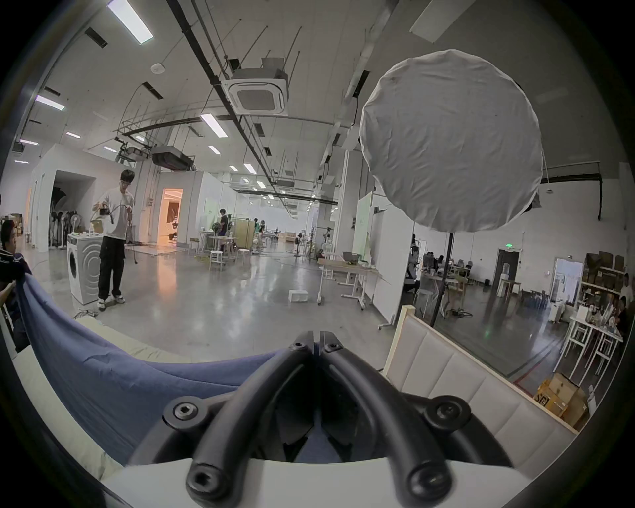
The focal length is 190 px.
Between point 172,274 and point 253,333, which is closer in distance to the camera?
point 253,333

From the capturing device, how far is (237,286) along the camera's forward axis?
336.5 centimetres

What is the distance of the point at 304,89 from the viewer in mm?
3570

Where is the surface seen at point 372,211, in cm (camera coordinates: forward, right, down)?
(379.0, 114.6, -90.2)

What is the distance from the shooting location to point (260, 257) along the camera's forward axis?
6.347 metres

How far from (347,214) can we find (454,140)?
205.37 inches

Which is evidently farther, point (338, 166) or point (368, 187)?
point (338, 166)

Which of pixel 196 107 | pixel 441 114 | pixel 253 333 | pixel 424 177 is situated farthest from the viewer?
pixel 196 107

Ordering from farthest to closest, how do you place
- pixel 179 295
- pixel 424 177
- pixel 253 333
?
pixel 179 295, pixel 253 333, pixel 424 177

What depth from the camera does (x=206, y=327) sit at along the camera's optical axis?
1.780 metres

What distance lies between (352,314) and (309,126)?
19.198ft

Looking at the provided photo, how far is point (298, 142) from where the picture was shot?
6.186m

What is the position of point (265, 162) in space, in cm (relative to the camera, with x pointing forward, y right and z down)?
(698.2, -218.2, -380.5)

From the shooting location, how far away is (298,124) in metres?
5.303

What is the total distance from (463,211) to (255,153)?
6.374 m

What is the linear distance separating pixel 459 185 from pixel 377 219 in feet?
10.281

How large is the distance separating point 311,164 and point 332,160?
1247 millimetres

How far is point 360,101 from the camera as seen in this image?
3250 millimetres

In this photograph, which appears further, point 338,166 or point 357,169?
point 338,166

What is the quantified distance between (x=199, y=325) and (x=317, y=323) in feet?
4.878

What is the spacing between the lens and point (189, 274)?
3.504m

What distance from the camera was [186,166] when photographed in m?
5.372

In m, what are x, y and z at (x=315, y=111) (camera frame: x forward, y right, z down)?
(4.539, -0.085, -4.249)
